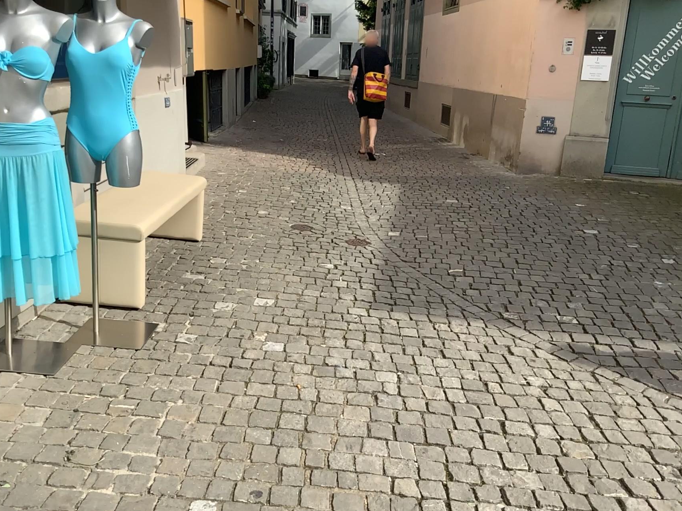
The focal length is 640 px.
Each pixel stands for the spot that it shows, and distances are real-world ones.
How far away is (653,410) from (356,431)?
1.38 metres

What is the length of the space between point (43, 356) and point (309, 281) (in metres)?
1.75

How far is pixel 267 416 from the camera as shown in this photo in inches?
99.4

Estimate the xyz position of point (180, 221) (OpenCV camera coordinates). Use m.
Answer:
(-1.12, -0.23, 4.40)

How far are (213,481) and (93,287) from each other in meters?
1.41

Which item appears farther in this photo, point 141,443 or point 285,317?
point 285,317

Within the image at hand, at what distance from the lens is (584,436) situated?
2622mm

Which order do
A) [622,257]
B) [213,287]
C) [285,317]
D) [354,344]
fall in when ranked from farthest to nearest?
[622,257] > [213,287] > [285,317] > [354,344]

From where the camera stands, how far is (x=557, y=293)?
13.8ft

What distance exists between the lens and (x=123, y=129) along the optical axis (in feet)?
9.04

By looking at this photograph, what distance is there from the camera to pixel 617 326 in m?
3.76

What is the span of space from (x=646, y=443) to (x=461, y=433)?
0.76 metres

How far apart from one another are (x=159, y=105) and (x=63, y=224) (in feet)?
8.11

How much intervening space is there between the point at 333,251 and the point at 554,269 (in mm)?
1612

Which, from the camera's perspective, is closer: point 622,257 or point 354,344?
point 354,344

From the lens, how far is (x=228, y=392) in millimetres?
2670

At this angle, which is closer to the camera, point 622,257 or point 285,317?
point 285,317

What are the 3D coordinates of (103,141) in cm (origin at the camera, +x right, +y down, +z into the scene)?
(-104, -50, 274)

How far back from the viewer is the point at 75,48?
8.58 ft

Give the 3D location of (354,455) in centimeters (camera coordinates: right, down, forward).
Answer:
(5, 73, 234)

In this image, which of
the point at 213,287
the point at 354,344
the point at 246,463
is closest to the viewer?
the point at 246,463

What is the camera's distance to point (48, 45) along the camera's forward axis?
8.03 ft

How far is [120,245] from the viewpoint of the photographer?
3.29 metres
